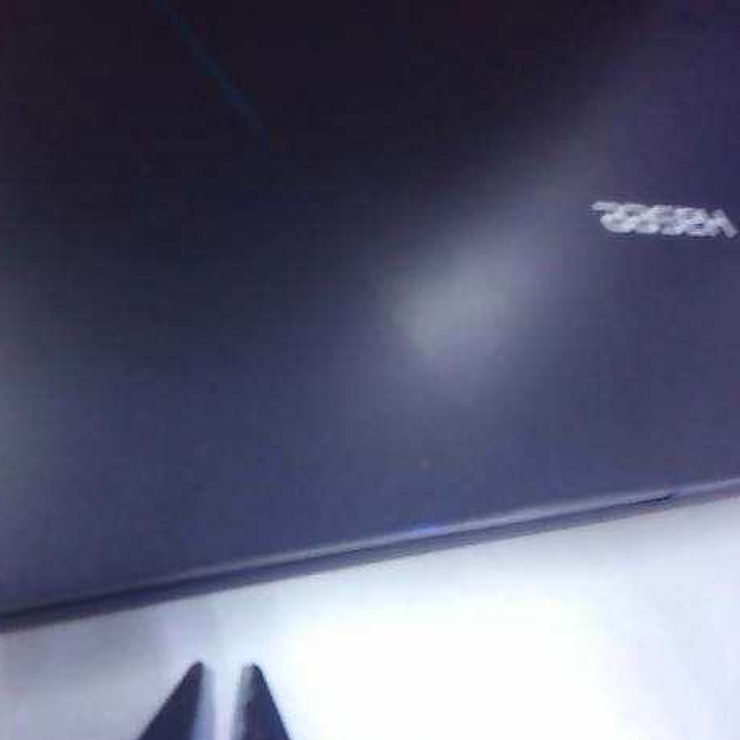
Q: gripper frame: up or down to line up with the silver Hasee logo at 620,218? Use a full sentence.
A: For pointing at the silver Hasee logo at 620,218, the required vertical shift in the end effector's frame is up.
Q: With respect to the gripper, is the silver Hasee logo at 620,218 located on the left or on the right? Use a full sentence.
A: To bring the tool in line with the silver Hasee logo at 620,218, nudge it right.
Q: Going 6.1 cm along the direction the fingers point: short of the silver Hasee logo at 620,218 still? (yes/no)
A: Yes
